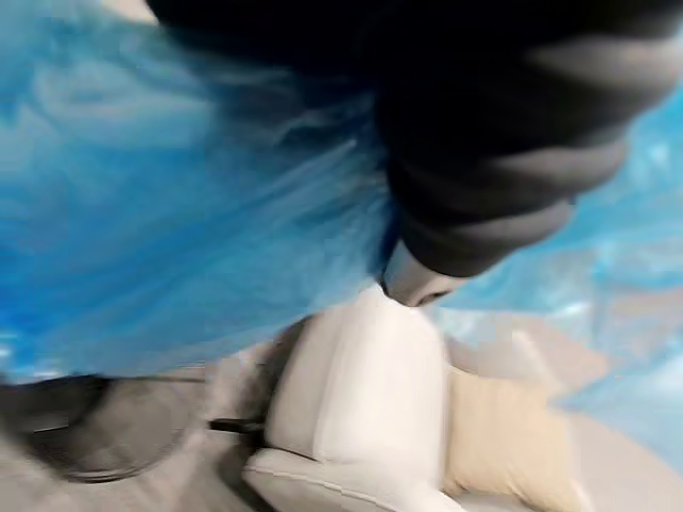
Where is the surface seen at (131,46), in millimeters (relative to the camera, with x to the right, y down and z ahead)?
(-53, -53, 78)

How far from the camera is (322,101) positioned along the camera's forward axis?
75mm

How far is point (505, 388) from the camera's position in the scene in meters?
0.98

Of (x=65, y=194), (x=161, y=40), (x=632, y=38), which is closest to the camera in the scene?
(x=632, y=38)

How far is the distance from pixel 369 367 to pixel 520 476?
0.54m

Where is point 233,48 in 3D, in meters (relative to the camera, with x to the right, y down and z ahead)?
(-0.026, -0.047, 0.071)

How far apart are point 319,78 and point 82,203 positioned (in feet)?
0.27

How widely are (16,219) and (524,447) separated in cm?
108.6

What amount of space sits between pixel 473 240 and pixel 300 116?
0.164 ft

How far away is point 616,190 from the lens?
0.383 ft

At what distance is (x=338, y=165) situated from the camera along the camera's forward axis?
0.277 ft

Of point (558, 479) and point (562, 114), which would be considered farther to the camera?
point (558, 479)

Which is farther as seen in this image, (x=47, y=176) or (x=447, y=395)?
(x=447, y=395)

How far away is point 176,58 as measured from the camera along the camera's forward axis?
7.7 centimetres

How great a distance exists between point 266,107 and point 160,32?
0.03 meters

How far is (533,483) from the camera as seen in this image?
828 mm

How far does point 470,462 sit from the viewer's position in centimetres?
85.6

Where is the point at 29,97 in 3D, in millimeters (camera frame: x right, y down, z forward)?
(-86, -44, 85)

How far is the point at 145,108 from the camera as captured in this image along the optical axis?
0.09 metres

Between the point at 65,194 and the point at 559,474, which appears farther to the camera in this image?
the point at 559,474

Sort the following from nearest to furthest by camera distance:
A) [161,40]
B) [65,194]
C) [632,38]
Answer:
[632,38] < [161,40] < [65,194]

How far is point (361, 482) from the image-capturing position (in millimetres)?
534

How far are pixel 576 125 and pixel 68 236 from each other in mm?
138
